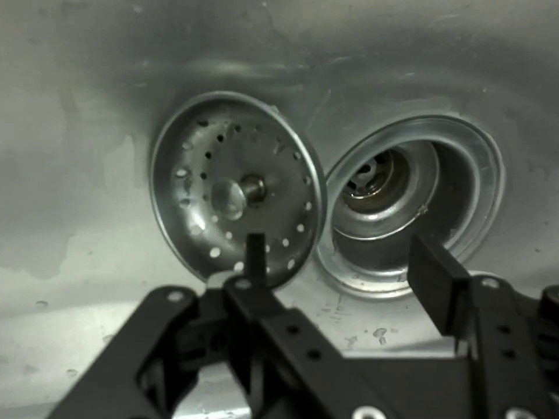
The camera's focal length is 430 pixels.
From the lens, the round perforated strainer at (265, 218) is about 7.4 inches away.
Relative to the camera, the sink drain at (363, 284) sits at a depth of 10.2 inches.
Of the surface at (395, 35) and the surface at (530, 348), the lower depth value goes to the surface at (530, 348).
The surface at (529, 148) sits 9.5 inches from the camera.
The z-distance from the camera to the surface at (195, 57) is 6.8 inches.
